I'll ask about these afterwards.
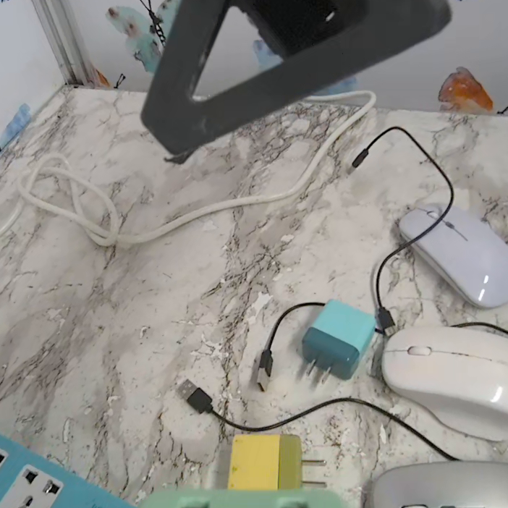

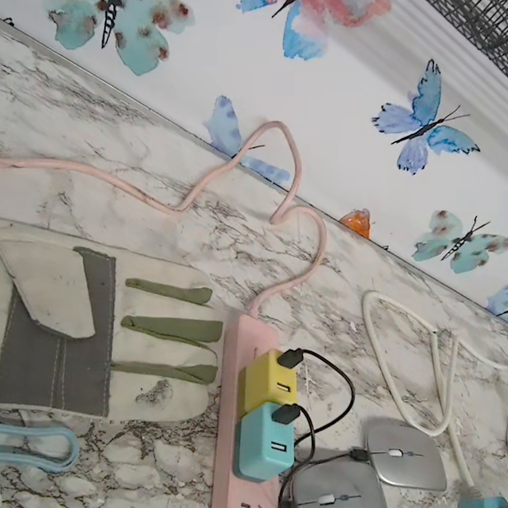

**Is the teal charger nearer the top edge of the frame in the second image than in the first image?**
no

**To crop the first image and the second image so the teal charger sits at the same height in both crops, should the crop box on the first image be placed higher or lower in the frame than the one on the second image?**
higher

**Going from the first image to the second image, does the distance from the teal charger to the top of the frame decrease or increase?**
increase

